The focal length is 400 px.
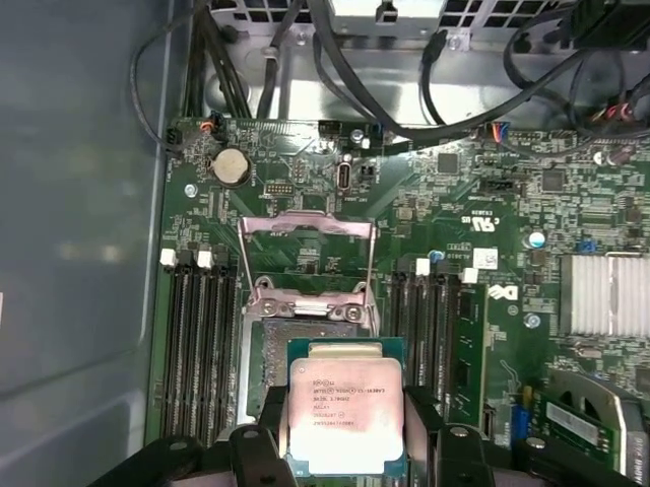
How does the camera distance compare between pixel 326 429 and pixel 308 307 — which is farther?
pixel 308 307

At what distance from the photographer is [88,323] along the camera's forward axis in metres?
0.18

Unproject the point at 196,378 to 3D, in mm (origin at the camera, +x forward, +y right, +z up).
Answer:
(226, -71, -74)

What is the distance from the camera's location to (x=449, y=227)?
0.738ft

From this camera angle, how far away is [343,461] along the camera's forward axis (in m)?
0.15

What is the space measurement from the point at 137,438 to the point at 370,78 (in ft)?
0.82

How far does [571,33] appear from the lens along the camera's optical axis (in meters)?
0.18

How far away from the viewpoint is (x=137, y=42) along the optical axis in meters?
0.20

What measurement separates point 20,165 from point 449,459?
15.9 cm

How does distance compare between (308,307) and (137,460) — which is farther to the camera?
(308,307)

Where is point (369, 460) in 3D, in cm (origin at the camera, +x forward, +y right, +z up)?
(15.1, 1.8, -8.0)

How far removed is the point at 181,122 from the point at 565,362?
25.6 centimetres

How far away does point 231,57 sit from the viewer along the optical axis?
0.26m

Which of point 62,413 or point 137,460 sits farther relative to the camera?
point 62,413

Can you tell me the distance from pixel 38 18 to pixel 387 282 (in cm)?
18.7

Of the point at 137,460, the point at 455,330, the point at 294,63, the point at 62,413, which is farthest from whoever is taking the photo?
the point at 294,63

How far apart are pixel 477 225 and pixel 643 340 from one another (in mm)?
107

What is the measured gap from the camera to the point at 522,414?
206mm

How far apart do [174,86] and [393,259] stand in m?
0.17

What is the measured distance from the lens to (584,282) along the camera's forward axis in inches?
8.28

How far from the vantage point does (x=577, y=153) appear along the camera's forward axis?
223 mm

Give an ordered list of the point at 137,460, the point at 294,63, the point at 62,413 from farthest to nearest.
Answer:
the point at 294,63
the point at 62,413
the point at 137,460

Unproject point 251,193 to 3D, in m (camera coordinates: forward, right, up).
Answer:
(0.233, -0.041, 0.032)
